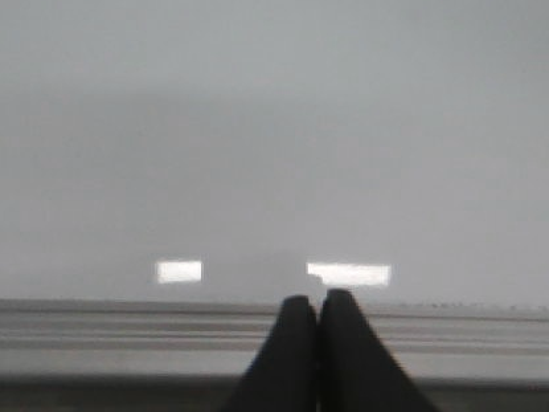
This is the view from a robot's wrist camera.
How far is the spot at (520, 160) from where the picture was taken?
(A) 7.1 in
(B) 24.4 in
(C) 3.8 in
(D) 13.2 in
(A)
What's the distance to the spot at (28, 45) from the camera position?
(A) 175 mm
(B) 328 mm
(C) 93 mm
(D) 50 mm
(A)
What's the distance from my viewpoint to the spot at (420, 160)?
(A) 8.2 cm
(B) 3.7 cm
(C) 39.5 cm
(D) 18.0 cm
(D)
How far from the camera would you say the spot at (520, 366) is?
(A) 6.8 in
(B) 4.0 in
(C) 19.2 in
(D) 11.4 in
(A)
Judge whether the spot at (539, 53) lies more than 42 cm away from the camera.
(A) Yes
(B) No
(B)
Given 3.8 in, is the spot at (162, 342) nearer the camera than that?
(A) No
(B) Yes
(A)
